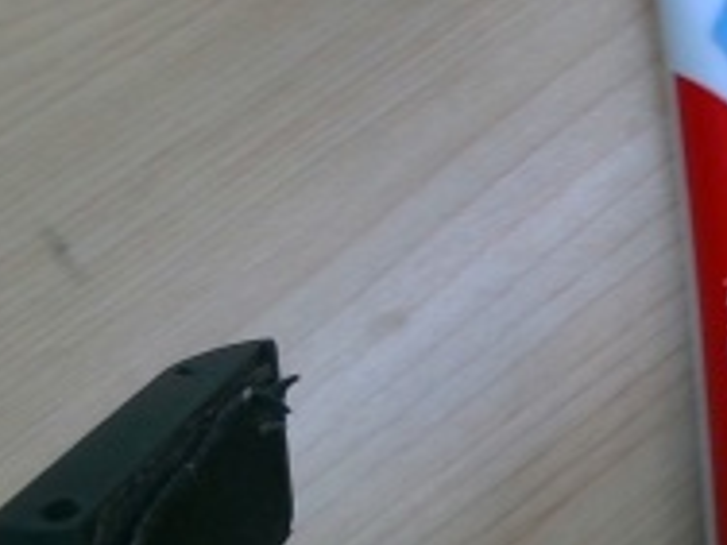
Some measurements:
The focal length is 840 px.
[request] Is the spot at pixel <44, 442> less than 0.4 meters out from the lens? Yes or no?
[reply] Yes
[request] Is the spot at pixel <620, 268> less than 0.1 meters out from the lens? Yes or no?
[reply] No
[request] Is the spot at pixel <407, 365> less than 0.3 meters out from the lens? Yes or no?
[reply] Yes
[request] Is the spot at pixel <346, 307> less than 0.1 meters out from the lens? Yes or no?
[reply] No
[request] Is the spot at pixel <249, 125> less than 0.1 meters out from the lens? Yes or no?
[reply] No
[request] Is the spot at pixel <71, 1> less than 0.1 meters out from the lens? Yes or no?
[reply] No
